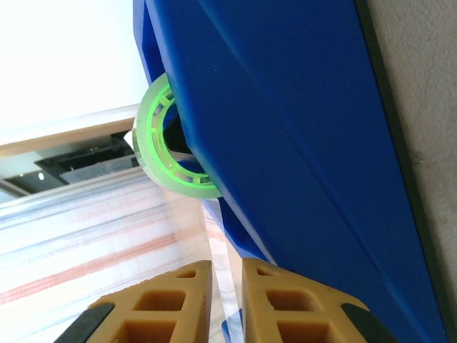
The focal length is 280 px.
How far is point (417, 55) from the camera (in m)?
0.081
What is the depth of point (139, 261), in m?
0.902
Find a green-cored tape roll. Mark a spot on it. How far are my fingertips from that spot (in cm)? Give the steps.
Where the fingertips would meet: pixel (228, 271), depth ≈ 9.4 cm
Green-cored tape roll: pixel (156, 160), depth ≈ 8.3 cm
Ahead = object depth - fingertip depth = 8.3 - 9.4 = -1.1 cm
Right of the fingertips ≈ -2.2 cm
Down from the fingertips ≈ -3.7 cm
Distance = √(ahead² + right² + down²) = √((-1.1)² + (-2.2)² + (-3.7)²) = 4.4 cm
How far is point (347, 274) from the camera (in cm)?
8.2
